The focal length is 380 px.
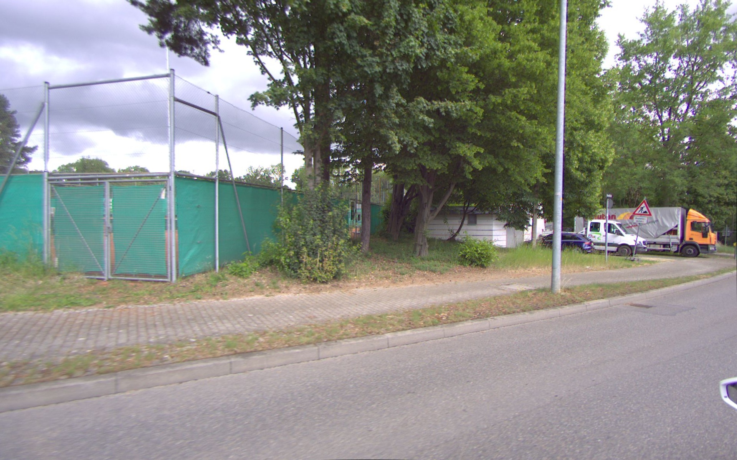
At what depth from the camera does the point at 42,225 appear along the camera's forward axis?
8006mm

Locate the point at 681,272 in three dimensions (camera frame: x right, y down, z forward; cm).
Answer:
(1096, 136, 1336)

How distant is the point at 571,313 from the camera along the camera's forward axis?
23.8 feet

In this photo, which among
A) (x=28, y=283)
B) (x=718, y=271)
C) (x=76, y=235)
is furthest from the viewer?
(x=718, y=271)

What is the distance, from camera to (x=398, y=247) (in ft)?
47.2

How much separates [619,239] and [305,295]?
25.1 metres

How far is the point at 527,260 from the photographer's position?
1280cm

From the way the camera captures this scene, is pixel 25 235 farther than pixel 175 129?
Yes

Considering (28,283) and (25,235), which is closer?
(28,283)

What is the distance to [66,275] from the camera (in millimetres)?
7712

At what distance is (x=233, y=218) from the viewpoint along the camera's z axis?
9729 millimetres

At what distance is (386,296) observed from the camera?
7.30m

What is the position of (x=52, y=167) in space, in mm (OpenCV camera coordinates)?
(-6838, -1348, 8096)

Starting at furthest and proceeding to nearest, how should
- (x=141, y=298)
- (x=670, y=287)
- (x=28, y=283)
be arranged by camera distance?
1. (x=670, y=287)
2. (x=28, y=283)
3. (x=141, y=298)

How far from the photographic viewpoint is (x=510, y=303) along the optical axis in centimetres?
711

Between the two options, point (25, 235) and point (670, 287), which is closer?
point (25, 235)

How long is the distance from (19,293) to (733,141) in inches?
1566

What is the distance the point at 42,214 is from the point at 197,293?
171 inches

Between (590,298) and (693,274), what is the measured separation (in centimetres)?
806

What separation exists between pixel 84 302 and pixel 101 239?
232 cm

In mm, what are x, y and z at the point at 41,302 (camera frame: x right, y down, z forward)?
(-4930, 1001, 5645)

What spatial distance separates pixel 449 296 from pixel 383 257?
4385 millimetres

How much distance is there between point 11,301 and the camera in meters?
5.52
